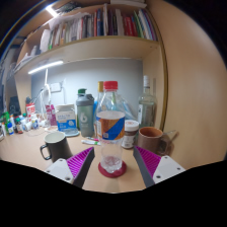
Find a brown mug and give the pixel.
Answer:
[152,138]

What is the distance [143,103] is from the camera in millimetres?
393

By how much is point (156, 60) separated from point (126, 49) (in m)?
0.17

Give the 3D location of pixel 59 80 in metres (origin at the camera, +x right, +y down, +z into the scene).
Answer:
(-0.496, -0.293, 0.649)

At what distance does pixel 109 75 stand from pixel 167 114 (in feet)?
1.72

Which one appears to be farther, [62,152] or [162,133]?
[162,133]

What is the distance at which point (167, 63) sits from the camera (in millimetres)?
282

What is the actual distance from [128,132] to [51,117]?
548mm

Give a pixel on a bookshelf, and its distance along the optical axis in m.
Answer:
(96, 46), 0.322 m

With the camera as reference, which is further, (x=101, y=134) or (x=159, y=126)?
(x=159, y=126)

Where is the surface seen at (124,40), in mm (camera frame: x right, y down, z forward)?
(43, -306, 280)

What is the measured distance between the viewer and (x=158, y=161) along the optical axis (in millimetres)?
86

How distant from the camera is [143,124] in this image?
16.11 inches

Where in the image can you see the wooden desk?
(30, 160)

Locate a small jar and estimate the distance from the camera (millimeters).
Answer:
[130,133], 335 millimeters

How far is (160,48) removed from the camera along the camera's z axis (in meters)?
0.27

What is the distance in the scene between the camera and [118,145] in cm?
19.2

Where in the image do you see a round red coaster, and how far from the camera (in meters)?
(112, 171), 0.223 meters

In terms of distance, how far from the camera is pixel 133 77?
672mm

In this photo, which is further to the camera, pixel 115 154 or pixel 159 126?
pixel 159 126

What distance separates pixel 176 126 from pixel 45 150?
562mm

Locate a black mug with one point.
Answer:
(56, 147)

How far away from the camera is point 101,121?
0.17 metres
